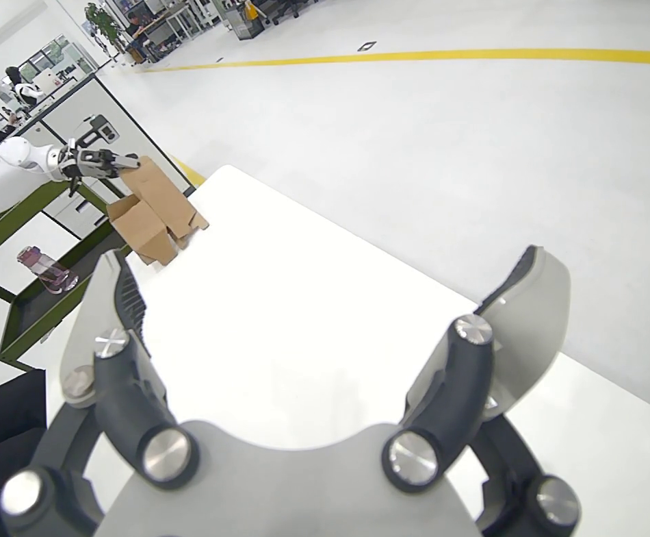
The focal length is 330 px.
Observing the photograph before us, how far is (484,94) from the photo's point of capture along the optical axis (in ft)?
4.917

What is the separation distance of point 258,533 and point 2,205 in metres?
0.872

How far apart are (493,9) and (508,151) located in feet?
4.785

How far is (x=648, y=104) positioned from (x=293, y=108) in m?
1.914

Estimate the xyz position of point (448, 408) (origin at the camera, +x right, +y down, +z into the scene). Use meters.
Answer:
(0.024, 0.027, 0.068)

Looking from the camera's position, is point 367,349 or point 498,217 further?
point 498,217

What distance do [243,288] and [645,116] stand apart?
1.510 meters

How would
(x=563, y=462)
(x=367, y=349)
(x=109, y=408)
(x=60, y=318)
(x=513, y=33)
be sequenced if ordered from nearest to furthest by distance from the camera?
1. (x=109, y=408)
2. (x=563, y=462)
3. (x=367, y=349)
4. (x=60, y=318)
5. (x=513, y=33)

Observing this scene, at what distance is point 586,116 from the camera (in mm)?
1185

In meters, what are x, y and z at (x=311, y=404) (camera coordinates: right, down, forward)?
(-0.017, 0.151, 0.384)

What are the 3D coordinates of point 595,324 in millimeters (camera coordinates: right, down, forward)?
(680, 141, 834)

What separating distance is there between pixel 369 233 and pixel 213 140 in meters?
1.803

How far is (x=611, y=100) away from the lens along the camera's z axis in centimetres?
117.2

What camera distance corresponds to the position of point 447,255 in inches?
44.09

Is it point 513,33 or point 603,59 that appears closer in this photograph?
point 603,59

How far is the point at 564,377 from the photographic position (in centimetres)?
29.6

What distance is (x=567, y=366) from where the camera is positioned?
0.299 meters

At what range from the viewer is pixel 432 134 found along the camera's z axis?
4.880 feet

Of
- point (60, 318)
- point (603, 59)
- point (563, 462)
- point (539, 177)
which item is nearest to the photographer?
point (563, 462)

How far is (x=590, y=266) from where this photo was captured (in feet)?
2.983

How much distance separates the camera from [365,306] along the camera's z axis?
41.8 centimetres

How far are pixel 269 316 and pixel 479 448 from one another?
409 mm
